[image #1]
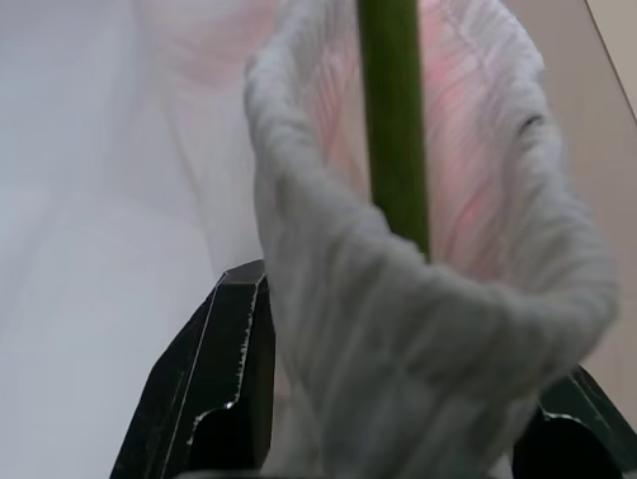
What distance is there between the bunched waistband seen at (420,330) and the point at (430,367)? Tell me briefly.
0.006 m
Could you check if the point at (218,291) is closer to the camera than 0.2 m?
Yes.
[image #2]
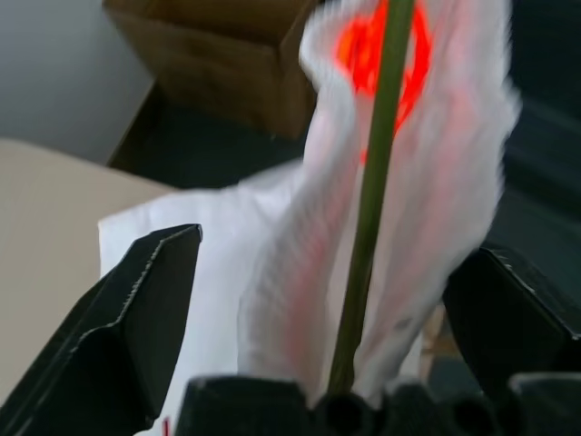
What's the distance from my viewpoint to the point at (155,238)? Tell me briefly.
0.081 m from the camera.
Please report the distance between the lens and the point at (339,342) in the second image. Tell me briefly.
0.087 m.
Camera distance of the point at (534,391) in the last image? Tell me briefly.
I'd say 0.052 m.
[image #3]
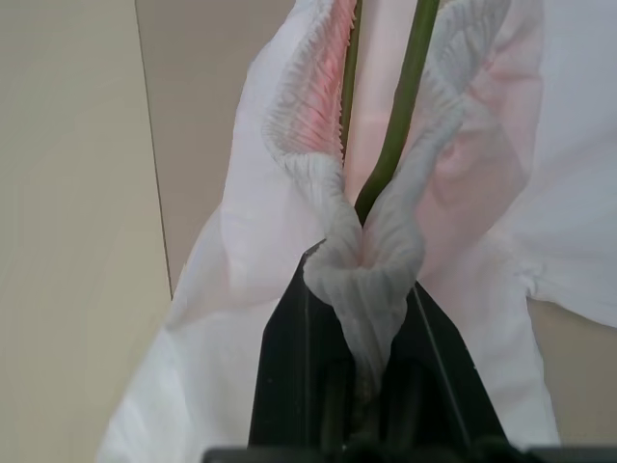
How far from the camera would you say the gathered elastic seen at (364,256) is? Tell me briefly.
Close to 0.069 m.
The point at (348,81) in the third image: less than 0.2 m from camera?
Yes.
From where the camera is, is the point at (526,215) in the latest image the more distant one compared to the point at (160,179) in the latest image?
No.
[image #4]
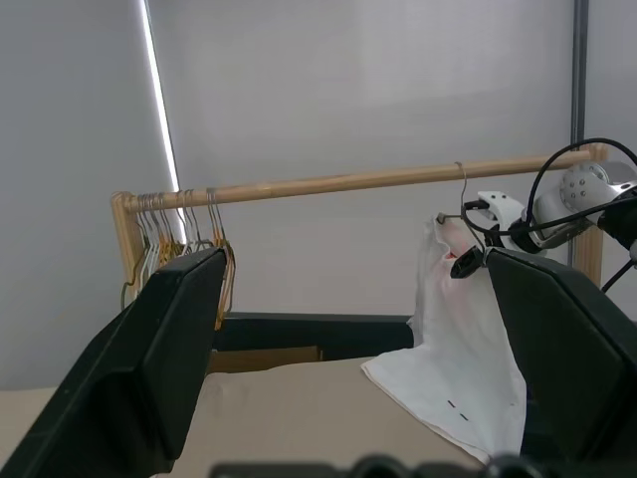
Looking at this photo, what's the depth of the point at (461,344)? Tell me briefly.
Depth: 0.602 m.
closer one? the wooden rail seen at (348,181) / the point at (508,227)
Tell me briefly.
Pretty sure it's the point at (508,227).
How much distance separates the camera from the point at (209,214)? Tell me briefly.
Maybe 0.731 m.
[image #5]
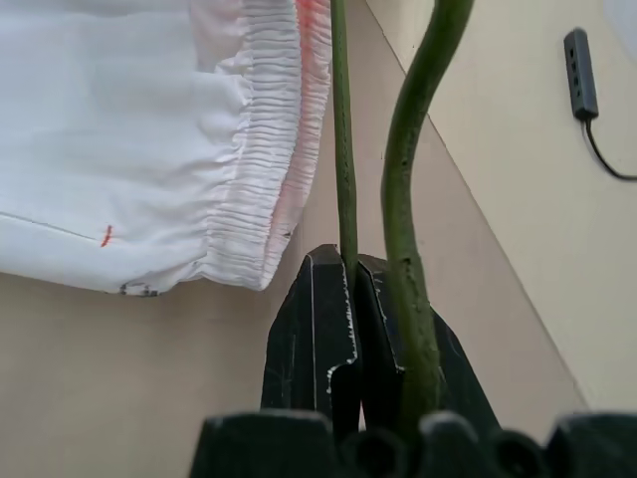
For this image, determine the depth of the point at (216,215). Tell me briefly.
Estimated at 0.118 m.
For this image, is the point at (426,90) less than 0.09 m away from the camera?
Yes.
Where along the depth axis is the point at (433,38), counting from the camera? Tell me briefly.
0.054 m or so.
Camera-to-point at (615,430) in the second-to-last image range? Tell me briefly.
0.065 m.
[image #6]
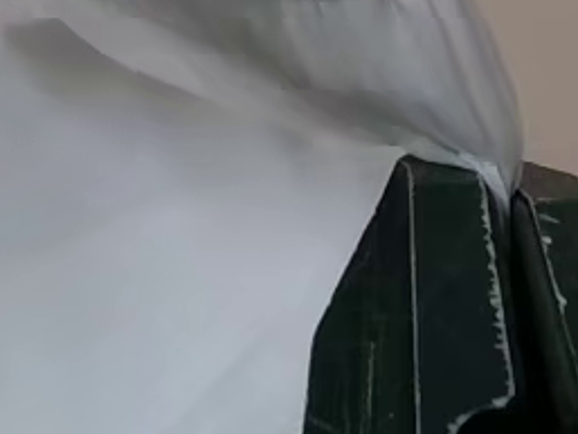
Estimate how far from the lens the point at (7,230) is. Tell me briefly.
0.202 m, roughly.
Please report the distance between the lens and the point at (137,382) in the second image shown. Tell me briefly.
That's 0.063 m.
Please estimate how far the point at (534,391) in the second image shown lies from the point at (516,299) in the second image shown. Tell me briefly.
It comes to 0.021 m.
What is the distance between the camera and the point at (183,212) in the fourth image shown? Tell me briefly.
Estimated at 0.731 m.
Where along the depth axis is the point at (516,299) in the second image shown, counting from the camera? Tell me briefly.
That's 0.069 m.
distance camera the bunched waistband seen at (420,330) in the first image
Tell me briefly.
Estimated at 0.071 m.
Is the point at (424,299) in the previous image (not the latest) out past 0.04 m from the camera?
Yes.
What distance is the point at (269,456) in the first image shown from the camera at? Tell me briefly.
0.071 m from the camera.
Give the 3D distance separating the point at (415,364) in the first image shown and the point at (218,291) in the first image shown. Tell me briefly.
They're about 0.031 m apart.
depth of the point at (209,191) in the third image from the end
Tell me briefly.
About 0.714 m from the camera.
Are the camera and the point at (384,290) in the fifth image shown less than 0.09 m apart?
Yes.
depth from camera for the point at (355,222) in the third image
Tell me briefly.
Somewhere near 0.069 m.
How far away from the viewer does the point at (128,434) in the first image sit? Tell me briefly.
It's 0.059 m away.
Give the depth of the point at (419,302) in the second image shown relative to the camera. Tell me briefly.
About 0.075 m from the camera.
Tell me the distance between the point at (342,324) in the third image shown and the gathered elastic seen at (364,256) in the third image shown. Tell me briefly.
roughly 0.014 m
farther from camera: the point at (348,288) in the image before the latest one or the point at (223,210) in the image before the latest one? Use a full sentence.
The point at (223,210) in the image before the latest one is further.
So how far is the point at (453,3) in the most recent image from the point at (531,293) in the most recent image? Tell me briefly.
I get 0.026 m.
